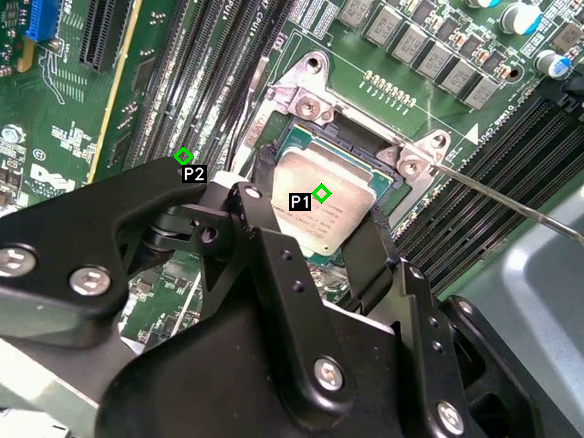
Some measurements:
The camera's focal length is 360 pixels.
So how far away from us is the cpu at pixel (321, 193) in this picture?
14.4 centimetres.

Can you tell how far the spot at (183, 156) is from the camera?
14.6 centimetres.

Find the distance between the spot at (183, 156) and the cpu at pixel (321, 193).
5.8 centimetres.

